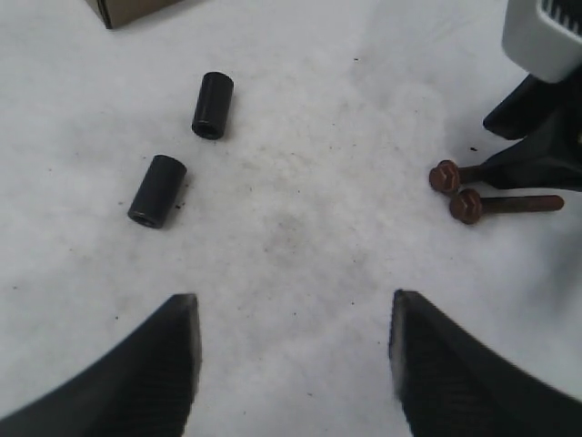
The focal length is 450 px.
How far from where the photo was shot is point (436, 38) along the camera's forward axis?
310mm

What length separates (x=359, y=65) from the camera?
0.29 metres

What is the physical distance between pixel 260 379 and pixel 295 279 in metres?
0.05

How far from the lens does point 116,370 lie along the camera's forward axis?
0.08 metres

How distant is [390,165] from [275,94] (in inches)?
3.19

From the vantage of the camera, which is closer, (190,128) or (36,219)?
(36,219)

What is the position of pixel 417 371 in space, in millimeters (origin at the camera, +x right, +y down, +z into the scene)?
(25, 34, 89)

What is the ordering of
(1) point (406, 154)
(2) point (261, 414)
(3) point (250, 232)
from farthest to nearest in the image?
1. (1) point (406, 154)
2. (3) point (250, 232)
3. (2) point (261, 414)

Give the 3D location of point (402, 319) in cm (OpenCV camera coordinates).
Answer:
(2.4, 2.6, 9.9)

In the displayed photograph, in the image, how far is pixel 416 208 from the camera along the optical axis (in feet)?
0.86

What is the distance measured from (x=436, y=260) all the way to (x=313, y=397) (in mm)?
100

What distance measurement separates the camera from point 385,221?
25.4 centimetres

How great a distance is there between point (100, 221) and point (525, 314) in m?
0.23

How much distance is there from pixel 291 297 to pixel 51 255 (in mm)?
116

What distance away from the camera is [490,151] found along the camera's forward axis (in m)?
0.29

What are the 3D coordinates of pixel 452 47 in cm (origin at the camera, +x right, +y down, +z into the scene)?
(11.0, -10.3, 30.9)

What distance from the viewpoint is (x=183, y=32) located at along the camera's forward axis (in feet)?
0.89

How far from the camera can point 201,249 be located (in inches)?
8.95

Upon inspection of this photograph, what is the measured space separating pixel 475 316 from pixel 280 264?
11.0 cm

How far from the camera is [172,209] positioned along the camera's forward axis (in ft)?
0.76

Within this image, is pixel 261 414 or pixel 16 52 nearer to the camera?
pixel 261 414

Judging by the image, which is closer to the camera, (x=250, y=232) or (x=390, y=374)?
(x=390, y=374)

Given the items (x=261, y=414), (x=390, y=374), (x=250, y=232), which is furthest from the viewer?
(x=250, y=232)
